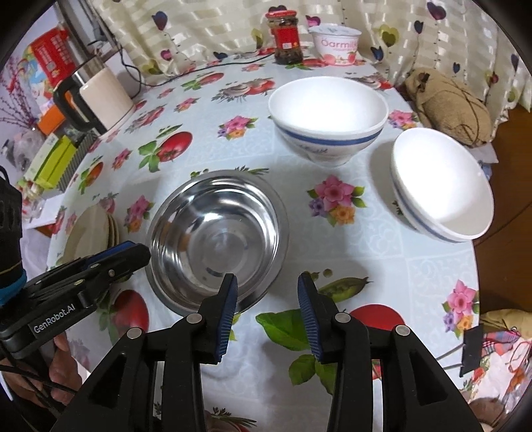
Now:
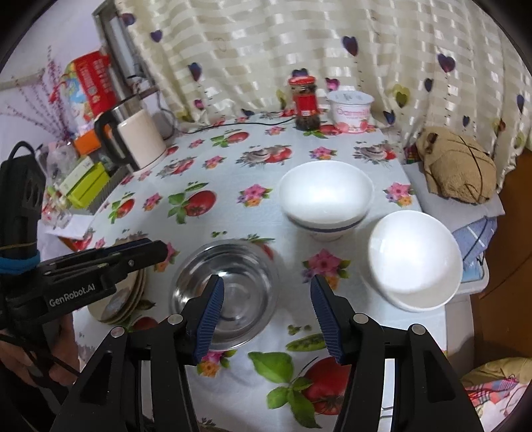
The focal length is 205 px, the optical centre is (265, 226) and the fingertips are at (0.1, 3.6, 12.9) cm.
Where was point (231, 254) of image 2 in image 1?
[217, 190]
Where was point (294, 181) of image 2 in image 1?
[288, 97]
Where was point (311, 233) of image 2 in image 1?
[319, 149]
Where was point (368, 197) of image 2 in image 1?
[381, 110]
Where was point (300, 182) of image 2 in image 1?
[296, 98]
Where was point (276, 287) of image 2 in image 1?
[282, 222]
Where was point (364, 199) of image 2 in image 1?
[376, 113]
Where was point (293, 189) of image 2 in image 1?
[287, 105]
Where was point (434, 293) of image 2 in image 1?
[471, 221]
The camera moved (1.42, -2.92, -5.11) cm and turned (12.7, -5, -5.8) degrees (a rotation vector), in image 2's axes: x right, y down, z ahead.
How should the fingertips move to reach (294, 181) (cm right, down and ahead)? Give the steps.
In image 1: (288, 97)
Lens distortion: too large to triangulate
Estimated depth ≈ 25.0 cm
Right of the camera = (x - centre x) · depth / focal length = (294 - 265) · 25.0 / 205 = 3.5 cm
Down from the camera = (y - centre y) · depth / focal length = (181 - 226) · 25.0 / 205 = -5.5 cm
From the fingertips = (right, down, depth) - fingertips = (3.5, -5.5, 25.0) - (0.1, 3.6, 12.9) = (3.4, -9.1, 12.1) cm
Between the fingers? no
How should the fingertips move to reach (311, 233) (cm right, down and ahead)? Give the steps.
In image 1: (319, 149)
Lens distortion: too large to triangulate
Estimated depth ≈ 20.5 cm
Right of the camera = (x - centre x) · depth / focal length = (311 - 265) · 20.5 / 205 = 4.6 cm
Down from the camera = (y - centre y) · depth / focal length = (233 - 226) · 20.5 / 205 = 0.7 cm
From the fingertips = (right, down, depth) - fingertips = (4.6, 0.7, 20.5) - (0.1, 3.6, 12.9) = (4.5, -2.9, 7.6) cm
Between the fingers? no
